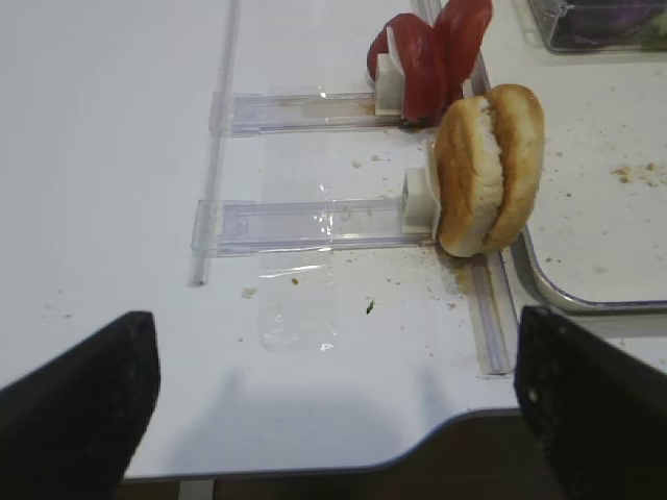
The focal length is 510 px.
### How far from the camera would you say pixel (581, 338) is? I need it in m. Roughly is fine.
Around 0.10 metres

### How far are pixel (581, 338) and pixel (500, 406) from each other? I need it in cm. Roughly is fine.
Around 19 centimetres

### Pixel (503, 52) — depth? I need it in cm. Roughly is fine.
Around 41 centimetres

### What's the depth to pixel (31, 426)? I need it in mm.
Around 73 millimetres

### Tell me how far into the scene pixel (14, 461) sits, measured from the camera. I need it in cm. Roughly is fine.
Around 7 centimetres

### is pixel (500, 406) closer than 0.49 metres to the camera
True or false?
True

